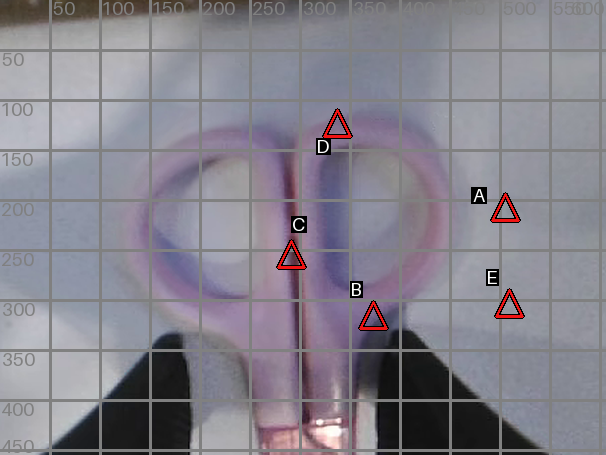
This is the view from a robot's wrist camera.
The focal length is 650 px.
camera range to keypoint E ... 11.8 centimeters
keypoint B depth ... 11.6 centimeters
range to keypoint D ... 10.3 centimeters
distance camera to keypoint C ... 11.0 centimeters
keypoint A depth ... 11.1 centimeters
